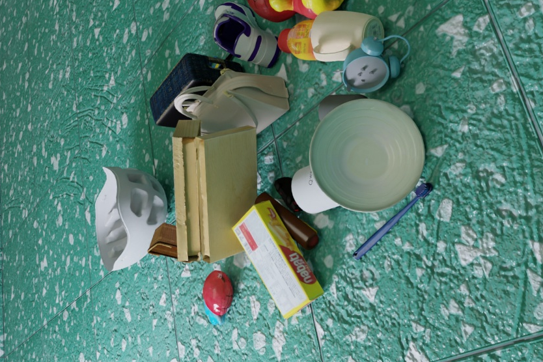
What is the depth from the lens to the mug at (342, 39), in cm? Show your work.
Edges: (310, 35), (384, 35)
Real size parallel to the image plane ≈ 12.5 cm
Size in the image = 384 - 310 = 74 px
Focal length ≈ 600 px
Depth = focal length · real size / size in the image = 600 · 12.5 / 74 = 101.4 cm
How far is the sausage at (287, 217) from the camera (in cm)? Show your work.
Edges: (256, 197), (317, 244)
Real size parallel to the image plane ≈ 14.2 cm
Size in the image = √((317 - 256)² + (244 - 197)²) = 77 px
Depth = focal length · real size / size in the image = 600 · 14.2 / 77 = 110.6 cm
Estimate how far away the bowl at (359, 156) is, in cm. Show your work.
Edges: (309, 155), (425, 155)
Real size parallel to the image plane ≈ 18.2 cm
Size in the image = 425 - 309 = 116 px
Depth = focal length · real size / size in the image = 600 · 18.2 / 116 = 94.1 cm
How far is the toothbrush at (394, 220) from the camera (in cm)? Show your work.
Edges: (430, 183), (354, 258)
Real size parallel to the image plane ≈ 16.9 cm
Size in the image = √((430 - 354)² + (258 - 183)²) = 107 px
Depth = focal length · real size / size in the image = 600 · 16.9 / 107 = 94.8 cm
